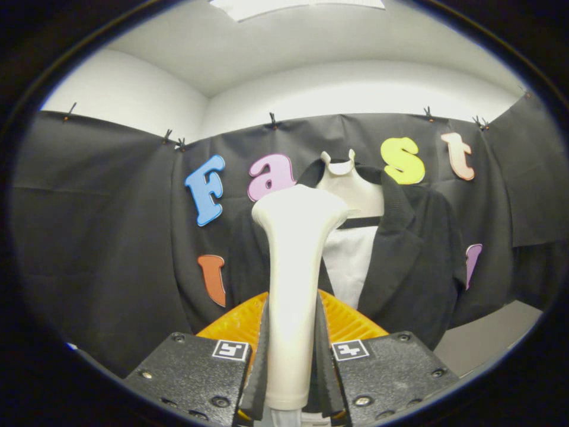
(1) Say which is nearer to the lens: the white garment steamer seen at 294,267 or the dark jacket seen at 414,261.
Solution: The white garment steamer
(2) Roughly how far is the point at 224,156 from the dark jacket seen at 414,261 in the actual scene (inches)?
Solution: 35.8 in
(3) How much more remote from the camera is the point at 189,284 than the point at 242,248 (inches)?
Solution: 18.6 in
